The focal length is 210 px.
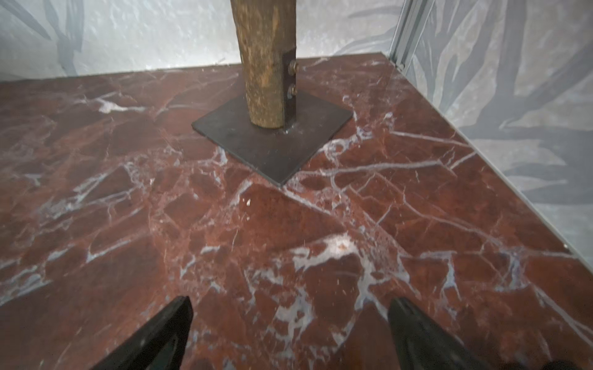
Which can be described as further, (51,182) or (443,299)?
(51,182)

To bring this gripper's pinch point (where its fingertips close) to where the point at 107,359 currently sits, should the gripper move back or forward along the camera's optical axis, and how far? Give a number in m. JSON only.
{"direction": "back", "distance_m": 0.033}

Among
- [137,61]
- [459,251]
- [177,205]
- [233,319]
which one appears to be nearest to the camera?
[233,319]

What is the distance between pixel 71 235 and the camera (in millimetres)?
176

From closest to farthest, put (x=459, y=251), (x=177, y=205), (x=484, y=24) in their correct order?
1. (x=459, y=251)
2. (x=177, y=205)
3. (x=484, y=24)

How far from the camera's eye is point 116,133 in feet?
0.835

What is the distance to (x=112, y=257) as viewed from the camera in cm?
16.4

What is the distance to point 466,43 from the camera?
0.983 feet

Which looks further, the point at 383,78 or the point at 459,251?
the point at 383,78

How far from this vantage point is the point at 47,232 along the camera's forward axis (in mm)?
178

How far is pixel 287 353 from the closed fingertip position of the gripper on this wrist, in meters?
0.056

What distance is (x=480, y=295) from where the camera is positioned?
0.477 feet

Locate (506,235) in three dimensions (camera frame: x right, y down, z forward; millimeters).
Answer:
(179, 38, 171)

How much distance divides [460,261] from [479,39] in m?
0.296

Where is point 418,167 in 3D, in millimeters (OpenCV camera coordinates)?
(135, -18, 217)

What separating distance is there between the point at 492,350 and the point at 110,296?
253 millimetres

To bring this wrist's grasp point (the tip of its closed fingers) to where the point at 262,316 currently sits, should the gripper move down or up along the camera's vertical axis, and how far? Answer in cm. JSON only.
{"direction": "down", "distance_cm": 3.1}

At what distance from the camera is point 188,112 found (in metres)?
0.279

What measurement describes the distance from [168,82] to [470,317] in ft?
1.412

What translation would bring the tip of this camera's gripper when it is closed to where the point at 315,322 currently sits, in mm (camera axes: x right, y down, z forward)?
(17, 33, 42)

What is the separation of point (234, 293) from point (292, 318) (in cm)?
4.4

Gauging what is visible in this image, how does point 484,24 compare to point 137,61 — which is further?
point 137,61

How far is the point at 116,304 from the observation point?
0.474 ft

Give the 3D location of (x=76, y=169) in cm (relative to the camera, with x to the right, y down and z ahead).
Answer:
(-22.6, -1.7, 22.1)

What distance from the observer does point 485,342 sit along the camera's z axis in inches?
5.10

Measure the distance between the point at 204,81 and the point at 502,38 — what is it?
0.402m

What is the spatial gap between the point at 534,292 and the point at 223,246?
0.228 m
